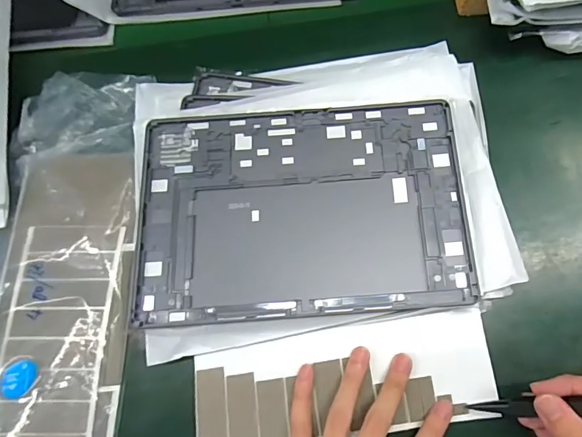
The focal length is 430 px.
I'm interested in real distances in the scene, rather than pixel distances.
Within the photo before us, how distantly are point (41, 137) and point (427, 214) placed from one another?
1.122 feet

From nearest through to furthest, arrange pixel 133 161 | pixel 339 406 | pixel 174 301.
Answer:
pixel 339 406 < pixel 174 301 < pixel 133 161

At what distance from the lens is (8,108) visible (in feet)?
1.288

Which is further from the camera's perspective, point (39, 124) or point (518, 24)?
point (39, 124)

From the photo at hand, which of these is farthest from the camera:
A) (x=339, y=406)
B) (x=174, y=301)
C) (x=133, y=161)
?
(x=133, y=161)

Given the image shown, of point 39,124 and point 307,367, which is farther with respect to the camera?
point 39,124

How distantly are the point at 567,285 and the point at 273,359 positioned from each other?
235 millimetres

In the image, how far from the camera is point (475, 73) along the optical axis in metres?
0.351

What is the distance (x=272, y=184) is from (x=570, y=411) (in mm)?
253

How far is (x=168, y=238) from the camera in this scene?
351 mm

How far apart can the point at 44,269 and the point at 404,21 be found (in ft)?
1.241

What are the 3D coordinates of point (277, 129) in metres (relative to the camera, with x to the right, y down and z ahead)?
(-0.010, -0.076, 0.360)

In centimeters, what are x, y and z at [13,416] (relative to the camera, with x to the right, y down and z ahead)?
(-18.9, 13.5, 33.6)

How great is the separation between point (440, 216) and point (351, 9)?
0.768 ft

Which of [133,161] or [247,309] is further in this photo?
[133,161]

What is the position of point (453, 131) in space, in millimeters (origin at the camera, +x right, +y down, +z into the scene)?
(134, -71, 332)

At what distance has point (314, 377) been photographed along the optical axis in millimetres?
328

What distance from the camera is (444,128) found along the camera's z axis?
336mm

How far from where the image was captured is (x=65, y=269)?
0.364 meters

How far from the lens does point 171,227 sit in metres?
0.352

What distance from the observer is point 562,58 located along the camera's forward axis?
357 mm

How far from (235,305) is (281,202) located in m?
0.085

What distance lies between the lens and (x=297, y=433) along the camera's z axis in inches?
12.24
